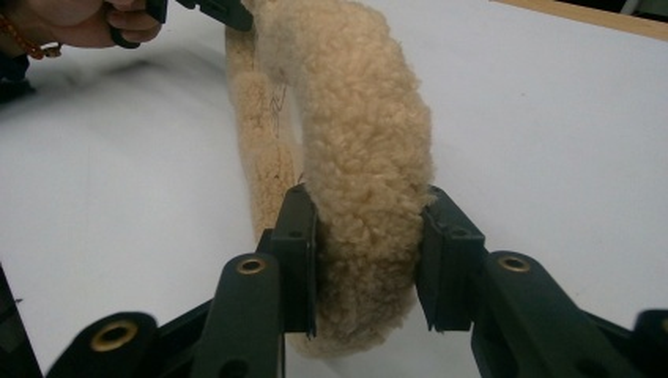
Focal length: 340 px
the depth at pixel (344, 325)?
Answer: The estimated depth of pixel (344, 325) from the camera is 0.089m.
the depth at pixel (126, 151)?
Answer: The estimated depth of pixel (126, 151) from the camera is 0.252m.
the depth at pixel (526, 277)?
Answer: The estimated depth of pixel (526, 277) from the camera is 0.066m.
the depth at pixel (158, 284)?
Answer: The estimated depth of pixel (158, 284) from the camera is 0.179m.
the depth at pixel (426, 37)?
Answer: The estimated depth of pixel (426, 37) from the camera is 0.346m.
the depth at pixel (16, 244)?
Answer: The estimated depth of pixel (16, 244) from the camera is 0.201m.
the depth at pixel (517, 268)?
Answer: Pixel (517, 268) sits 0.069m from the camera.
